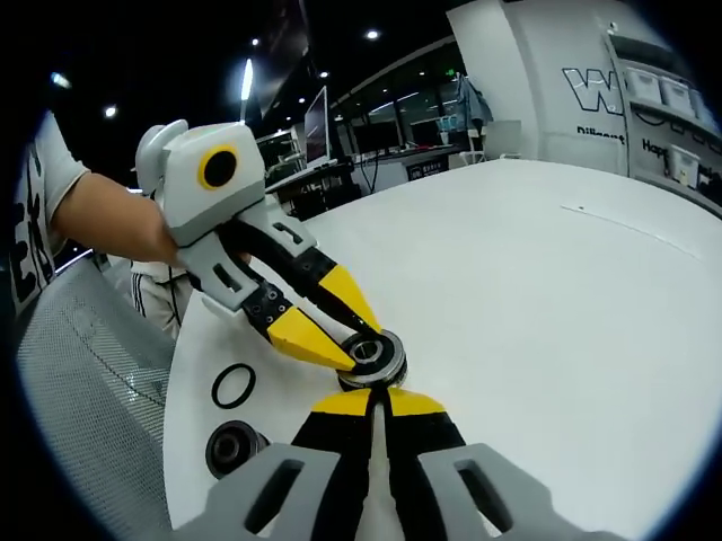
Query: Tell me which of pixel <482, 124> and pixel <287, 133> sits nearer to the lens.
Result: pixel <482, 124>
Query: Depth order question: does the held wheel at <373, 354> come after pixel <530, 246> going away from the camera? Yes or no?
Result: no
